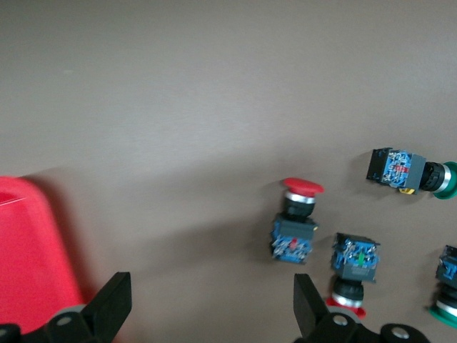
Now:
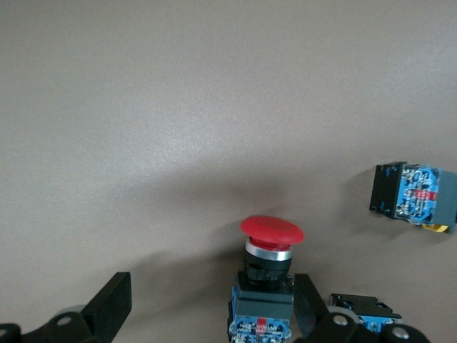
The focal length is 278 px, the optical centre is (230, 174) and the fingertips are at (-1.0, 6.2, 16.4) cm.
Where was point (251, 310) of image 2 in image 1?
[289, 232]
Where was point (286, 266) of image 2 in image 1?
[312, 207]
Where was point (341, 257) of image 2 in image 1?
[345, 209]
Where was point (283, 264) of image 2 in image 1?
[310, 206]
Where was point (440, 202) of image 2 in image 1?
[411, 174]
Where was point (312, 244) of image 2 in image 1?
[326, 200]
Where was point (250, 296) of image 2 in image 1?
[289, 224]
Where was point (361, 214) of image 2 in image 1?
[360, 180]
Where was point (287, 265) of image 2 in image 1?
[312, 207]
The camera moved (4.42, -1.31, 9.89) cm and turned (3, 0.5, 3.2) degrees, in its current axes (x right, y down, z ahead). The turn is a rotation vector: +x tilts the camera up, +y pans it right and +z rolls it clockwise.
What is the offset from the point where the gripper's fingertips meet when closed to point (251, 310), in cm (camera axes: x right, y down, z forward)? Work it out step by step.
Match in image 1: (289, 232)
Lens distortion: small
With the camera's turn undone = (289, 232) rotated by (-3, -0.5, -3.2) degrees = (291, 244)
Parallax in y = 244 − 310 = -66 px
Pixels from centre = 244 − 174 = 70 px
Depth = (focal length × move down − pixels from centre × move ahead) ÷ parallax = (278 × (-1.31) − 70 × 9.89) ÷ (-66) = (-364.18 − 692.3) ÷ (-66) = -1056.48 ÷ (-66) = 16.0 cm
Right of the camera = (x − centre x) × depth ÷ focal length = (251 − 230) × 16.0 ÷ 278 = 1.2 cm
Down from the camera = (y − centre y) × depth ÷ focal length = (310 − 174) × 16.0 ÷ 278 = 7.8 cm
Offset = (right, down, depth) − fingertips = (1.2, 7.8, 16.0) − (-1.0, 6.2, 16.4) = (2.2, 1.6, -0.4) cm
Between the fingers? maybe
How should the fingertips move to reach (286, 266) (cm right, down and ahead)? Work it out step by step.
Match in image 1: (312, 207)
Lens distortion: small
With the camera's turn undone = (312, 207) rotated by (-3, -0.5, -3.2) degrees = (312, 217)
Parallax in y = 217 − 266 = -49 px
Pixels from centre = 217 − 174 = 43 px
Depth = (focal length × move down − pixels from centre × move ahead) ÷ parallax = (278 × (-1.31) − 43 × 9.89) ÷ (-49) = (-364.18 − 425.27) ÷ (-49) = -789.45 ÷ (-49) = 16.1 cm
Right of the camera = (x − centre x) × depth ÷ focal length = (286 − 230) × 16.1 ÷ 278 = 3.2 cm
Down from the camera = (y − centre y) × depth ÷ focal length = (266 − 174) × 16.1 ÷ 278 = 5.3 cm
Offset = (right, down, depth) − fingertips = (3.2, 5.3, 16.1) − (-1.0, 6.2, 16.4) = (4.2, -0.9, -0.3) cm
Between the fingers? maybe
